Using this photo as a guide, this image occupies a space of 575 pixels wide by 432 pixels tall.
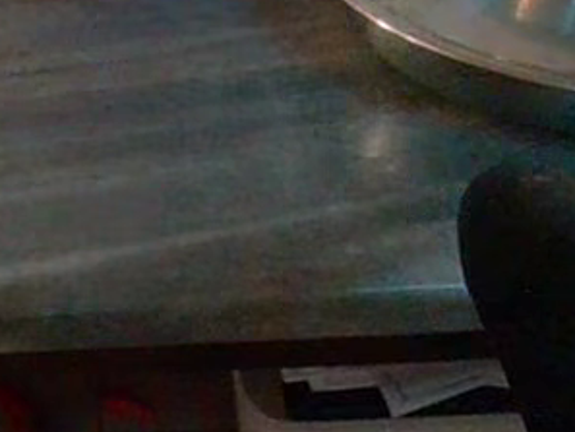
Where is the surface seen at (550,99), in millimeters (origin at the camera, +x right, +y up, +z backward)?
(55, 25, -173)

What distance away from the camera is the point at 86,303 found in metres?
0.16

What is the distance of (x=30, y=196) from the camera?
0.18 metres

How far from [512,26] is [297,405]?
0.52 metres

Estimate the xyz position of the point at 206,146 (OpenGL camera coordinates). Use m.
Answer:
(-0.020, 0.017, -0.191)

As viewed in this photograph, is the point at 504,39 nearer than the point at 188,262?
No

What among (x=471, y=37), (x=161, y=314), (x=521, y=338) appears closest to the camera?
(x=521, y=338)

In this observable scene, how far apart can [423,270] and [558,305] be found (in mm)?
89

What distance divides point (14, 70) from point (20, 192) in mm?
47

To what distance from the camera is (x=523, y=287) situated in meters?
0.09

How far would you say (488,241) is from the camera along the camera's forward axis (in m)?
0.10

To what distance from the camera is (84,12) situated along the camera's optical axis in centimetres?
22.5

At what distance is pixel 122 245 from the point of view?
0.17 metres

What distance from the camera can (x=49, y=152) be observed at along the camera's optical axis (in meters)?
0.19

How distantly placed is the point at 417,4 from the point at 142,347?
12.8 centimetres

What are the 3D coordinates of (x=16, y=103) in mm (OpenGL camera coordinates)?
(-71, 29, -197)

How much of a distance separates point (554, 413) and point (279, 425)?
65.7 cm

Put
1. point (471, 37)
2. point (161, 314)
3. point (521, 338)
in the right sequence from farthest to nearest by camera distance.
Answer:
point (471, 37) > point (161, 314) > point (521, 338)

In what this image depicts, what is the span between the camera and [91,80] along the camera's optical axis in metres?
0.20

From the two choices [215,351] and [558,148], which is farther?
[558,148]

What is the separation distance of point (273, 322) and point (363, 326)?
0.02 m

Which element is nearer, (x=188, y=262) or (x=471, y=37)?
(x=188, y=262)

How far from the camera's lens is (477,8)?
233 mm
